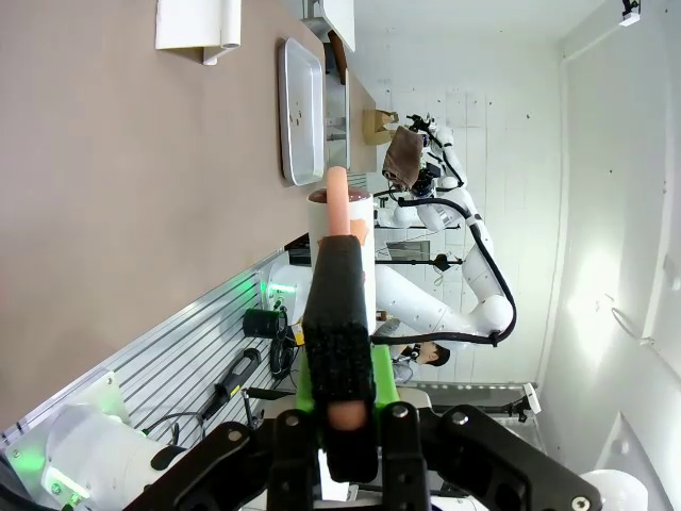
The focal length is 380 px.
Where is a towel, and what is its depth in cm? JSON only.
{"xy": [400, 165], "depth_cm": 97.0}
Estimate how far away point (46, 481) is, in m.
0.34
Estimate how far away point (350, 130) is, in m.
2.11
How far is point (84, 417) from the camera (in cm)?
41.8
